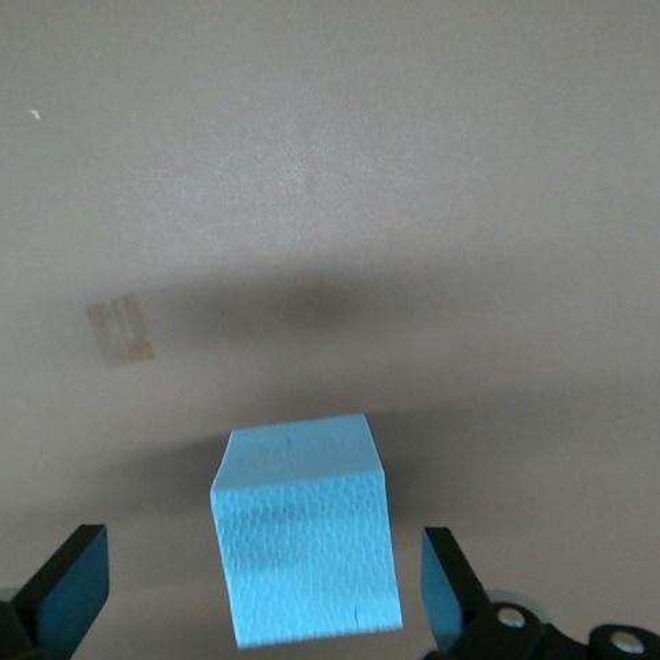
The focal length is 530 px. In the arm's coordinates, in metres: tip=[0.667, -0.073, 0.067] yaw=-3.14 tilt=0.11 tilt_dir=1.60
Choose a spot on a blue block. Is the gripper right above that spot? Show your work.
Blue block: pixel (297, 494)
Spot straight below the gripper: (269, 503)
Offset right in the picture ≈ 0.009 m
Offset up in the picture ≈ 0.003 m
Picture right, in the arm's axes = (cos(yaw), sin(yaw)) = (cos(-3.14), sin(-3.14)) = (-1.000, -0.002)
Picture up, in the arm's axes = (-sin(yaw), cos(yaw)) = (0.002, -1.000)
Move = offset right * picture right + offset up * picture up = 0.009 * (-1.000, -0.002) + 0.003 * (0.002, -1.000) = (-0.009, -0.003) m
New position = tip + move = (0.667, -0.073) + (-0.009, -0.003) = (0.658, -0.076) m
Length of the move = sqrt((-0.009)^2 + (-0.003)^2) = 0.009 m
Lined up (within 0.02 m)? 0.009 < 0.02, so yes
